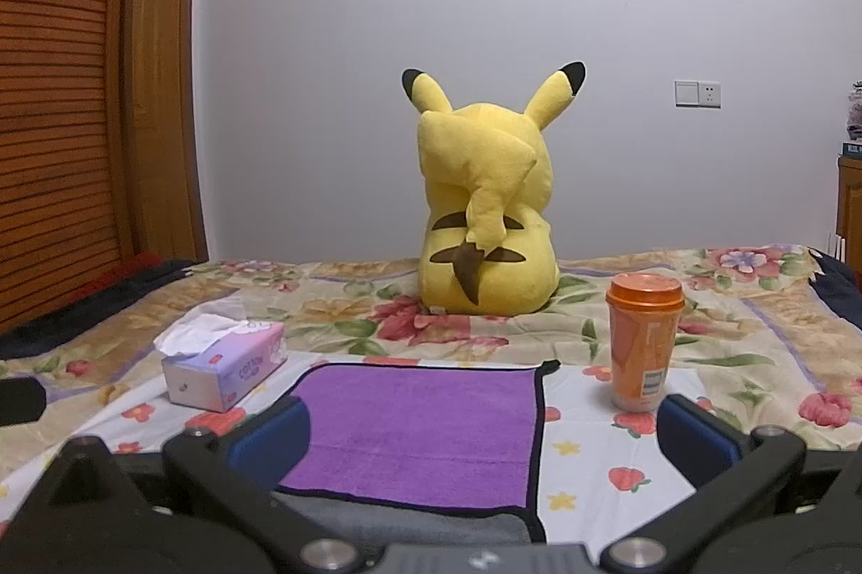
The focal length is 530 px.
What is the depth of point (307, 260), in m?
2.016
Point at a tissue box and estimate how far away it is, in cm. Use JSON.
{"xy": [213, 379], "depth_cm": 51.5}
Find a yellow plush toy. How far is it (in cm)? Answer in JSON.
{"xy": [485, 164], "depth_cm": 79.8}
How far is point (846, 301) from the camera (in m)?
0.831
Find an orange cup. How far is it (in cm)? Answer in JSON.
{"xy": [647, 306], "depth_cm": 48.9}
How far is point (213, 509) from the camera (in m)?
0.066
